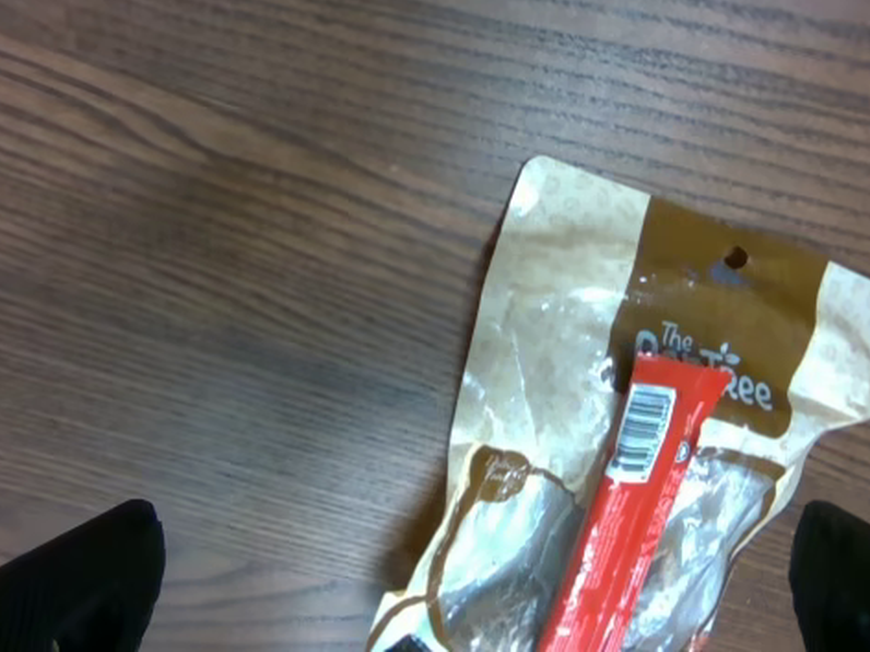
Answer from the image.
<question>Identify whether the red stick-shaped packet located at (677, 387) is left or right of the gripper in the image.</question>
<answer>For the red stick-shaped packet located at (677, 387), it's right.</answer>
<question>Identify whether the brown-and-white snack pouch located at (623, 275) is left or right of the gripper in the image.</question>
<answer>For the brown-and-white snack pouch located at (623, 275), it's right.</answer>
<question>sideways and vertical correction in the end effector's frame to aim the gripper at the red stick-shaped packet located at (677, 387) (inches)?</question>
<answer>In the tool frame, pointing the fingers straight at the red stick-shaped packet located at (677, 387) calls for a shift of 2.6 inches to the right and 1.2 inches down.</answer>
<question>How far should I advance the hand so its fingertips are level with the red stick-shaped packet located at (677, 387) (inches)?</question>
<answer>3.6 inches from the fingertips.</answer>
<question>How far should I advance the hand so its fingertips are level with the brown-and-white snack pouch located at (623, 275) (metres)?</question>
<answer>About 0.115 metres along the axis.</answer>
